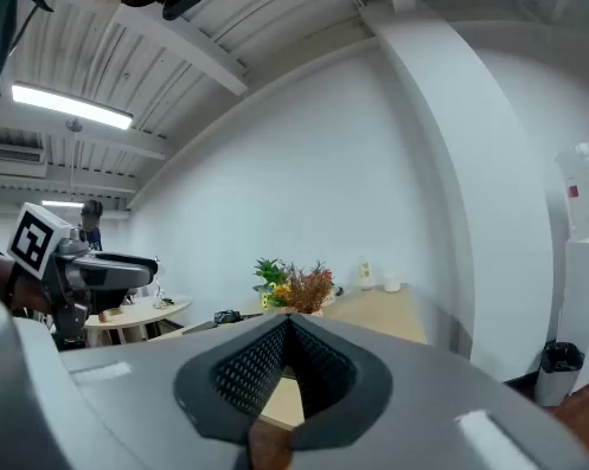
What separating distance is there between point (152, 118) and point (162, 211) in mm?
1421

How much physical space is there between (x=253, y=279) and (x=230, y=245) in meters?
0.43

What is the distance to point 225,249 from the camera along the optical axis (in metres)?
1.78

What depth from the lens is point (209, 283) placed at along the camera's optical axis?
1.96 meters

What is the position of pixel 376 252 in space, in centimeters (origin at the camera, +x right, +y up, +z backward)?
(52.4, -11.6, -108.9)

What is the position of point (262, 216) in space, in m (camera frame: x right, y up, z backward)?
(-0.277, 0.164, -1.520)

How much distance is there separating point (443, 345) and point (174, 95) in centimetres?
344.4

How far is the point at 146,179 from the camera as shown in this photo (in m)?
2.74

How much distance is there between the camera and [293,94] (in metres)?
1.32

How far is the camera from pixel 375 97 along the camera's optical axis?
40.01 inches

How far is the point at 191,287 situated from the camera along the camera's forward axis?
216.9 centimetres

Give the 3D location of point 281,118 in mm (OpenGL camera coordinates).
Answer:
(-113, 1015, -1388)

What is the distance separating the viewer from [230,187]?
1705mm

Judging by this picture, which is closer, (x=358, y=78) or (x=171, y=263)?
(x=358, y=78)

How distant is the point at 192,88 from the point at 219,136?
70.1cm

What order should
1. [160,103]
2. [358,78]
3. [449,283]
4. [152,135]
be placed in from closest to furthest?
[449,283], [358,78], [160,103], [152,135]

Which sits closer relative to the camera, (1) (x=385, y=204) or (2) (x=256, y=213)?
(1) (x=385, y=204)

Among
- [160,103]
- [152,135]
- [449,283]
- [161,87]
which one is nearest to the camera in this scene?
[449,283]

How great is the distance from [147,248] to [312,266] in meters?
3.46

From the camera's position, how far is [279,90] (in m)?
1.38

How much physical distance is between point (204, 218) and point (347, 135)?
5.630ft

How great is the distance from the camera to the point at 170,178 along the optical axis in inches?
93.15

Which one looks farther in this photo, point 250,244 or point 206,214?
point 206,214
